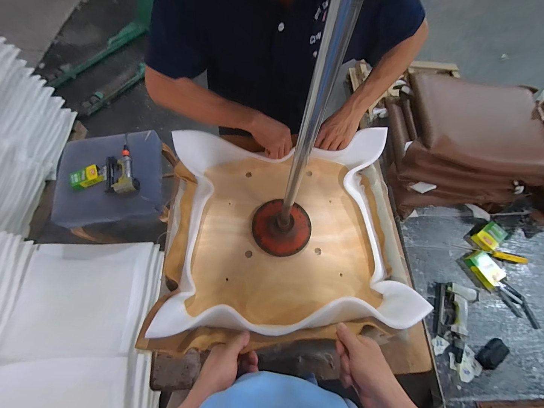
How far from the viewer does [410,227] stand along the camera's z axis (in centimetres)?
94.9

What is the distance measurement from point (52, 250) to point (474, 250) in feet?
6.232

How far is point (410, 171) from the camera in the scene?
889mm

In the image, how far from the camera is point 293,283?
529 mm

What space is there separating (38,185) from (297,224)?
1913mm

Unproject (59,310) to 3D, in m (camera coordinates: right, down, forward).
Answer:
(-0.991, 0.495, 1.068)

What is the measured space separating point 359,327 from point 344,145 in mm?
421

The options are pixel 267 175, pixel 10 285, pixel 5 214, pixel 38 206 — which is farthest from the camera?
pixel 38 206

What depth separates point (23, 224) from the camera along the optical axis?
58.08 inches

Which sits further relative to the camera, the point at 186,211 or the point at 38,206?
the point at 38,206

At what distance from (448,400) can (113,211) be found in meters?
1.453

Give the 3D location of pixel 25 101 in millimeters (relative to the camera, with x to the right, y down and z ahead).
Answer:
(-1581, -661, 1472)

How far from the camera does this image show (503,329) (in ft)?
2.665

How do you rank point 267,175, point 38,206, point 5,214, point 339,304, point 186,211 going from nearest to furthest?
point 339,304, point 186,211, point 267,175, point 5,214, point 38,206

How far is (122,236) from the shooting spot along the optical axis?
158.7 centimetres

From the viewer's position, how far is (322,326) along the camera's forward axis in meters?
0.462

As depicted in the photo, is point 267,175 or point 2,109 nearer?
point 267,175

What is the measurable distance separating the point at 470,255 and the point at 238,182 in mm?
946

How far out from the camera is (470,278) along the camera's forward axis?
0.858 metres

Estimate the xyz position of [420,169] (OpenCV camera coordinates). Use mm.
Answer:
(559, -130, 866)

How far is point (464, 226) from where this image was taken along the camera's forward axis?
37.14 inches

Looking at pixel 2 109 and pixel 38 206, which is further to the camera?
pixel 38 206

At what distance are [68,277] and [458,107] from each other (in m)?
1.939
